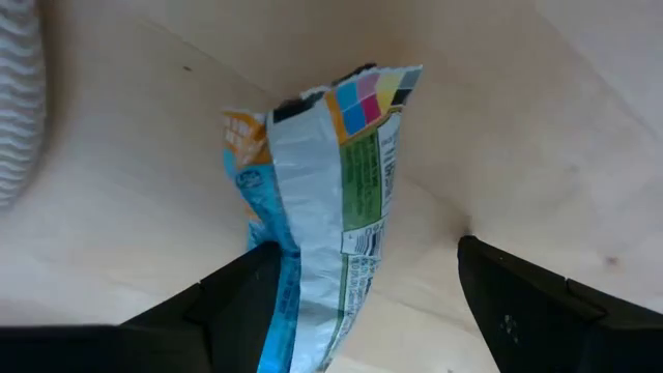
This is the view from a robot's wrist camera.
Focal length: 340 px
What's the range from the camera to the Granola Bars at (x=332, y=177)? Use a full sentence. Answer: In camera coordinates, the Granola Bars at (x=332, y=177) has a depth of 7.5 centimeters.
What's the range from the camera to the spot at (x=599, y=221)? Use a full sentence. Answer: In camera coordinates, the spot at (x=599, y=221) has a depth of 10.0 centimeters.
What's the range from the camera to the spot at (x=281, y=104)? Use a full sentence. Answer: In camera coordinates, the spot at (x=281, y=104) has a depth of 7.8 centimeters.
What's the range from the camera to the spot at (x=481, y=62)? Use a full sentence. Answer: In camera coordinates, the spot at (x=481, y=62) has a depth of 7.2 centimeters.
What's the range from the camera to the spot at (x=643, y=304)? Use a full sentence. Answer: In camera coordinates, the spot at (x=643, y=304) has a depth of 12.5 centimeters.
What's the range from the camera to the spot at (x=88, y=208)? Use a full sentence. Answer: In camera coordinates, the spot at (x=88, y=208) has a depth of 9.7 centimeters.
